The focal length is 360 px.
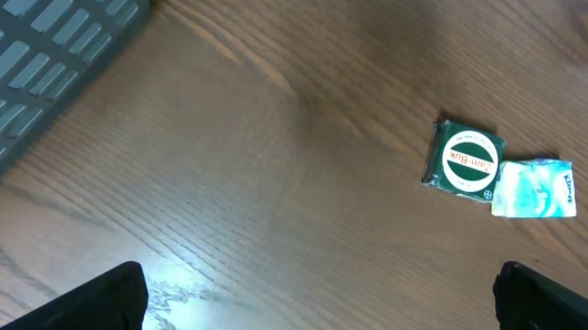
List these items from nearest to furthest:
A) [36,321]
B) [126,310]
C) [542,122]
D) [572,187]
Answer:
[36,321]
[126,310]
[572,187]
[542,122]

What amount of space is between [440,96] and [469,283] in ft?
0.609

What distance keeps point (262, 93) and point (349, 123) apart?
0.086m

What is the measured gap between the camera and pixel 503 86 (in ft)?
1.172

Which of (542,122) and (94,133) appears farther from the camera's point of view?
(542,122)

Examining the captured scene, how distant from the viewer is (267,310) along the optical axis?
326 millimetres

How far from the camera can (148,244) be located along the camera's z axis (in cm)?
32.2

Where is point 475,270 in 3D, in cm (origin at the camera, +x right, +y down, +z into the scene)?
(17.8, 10.3, 34.3)

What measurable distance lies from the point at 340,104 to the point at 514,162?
0.189 metres

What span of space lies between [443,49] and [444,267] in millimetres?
216

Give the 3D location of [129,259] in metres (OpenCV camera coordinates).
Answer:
(-0.140, 0.080, 0.320)

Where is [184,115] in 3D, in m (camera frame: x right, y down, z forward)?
(-0.097, -0.045, 0.331)

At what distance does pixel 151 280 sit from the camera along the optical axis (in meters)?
0.321

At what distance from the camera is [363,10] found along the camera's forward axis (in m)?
0.350

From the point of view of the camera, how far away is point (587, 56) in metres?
0.367

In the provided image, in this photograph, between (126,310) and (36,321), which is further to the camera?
(126,310)

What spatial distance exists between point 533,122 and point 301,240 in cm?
26.8

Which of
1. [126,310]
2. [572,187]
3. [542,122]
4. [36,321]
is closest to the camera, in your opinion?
[36,321]

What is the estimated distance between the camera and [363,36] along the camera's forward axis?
349 mm

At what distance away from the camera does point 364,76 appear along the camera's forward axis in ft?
1.136

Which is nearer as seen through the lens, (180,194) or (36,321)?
(36,321)

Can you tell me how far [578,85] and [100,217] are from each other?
490 mm

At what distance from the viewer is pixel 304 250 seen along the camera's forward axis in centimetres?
33.2
